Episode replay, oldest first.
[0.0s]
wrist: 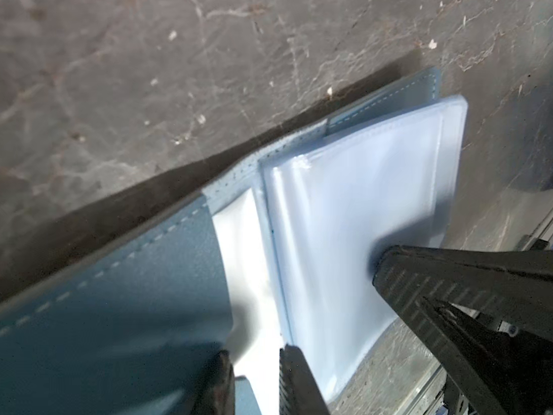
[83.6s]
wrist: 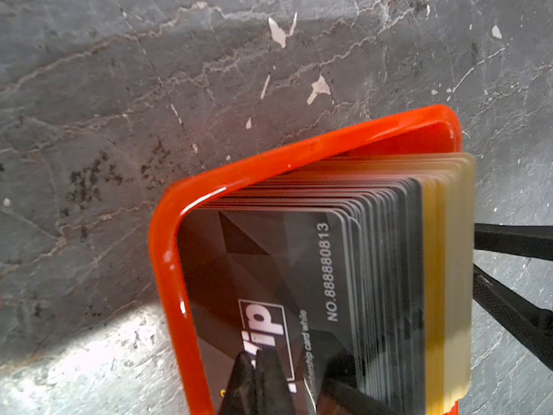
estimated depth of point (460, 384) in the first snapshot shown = 128 millimeters
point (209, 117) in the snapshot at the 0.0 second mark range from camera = 76 millimeters
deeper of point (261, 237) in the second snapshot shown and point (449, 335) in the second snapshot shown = point (449, 335) in the second snapshot shown
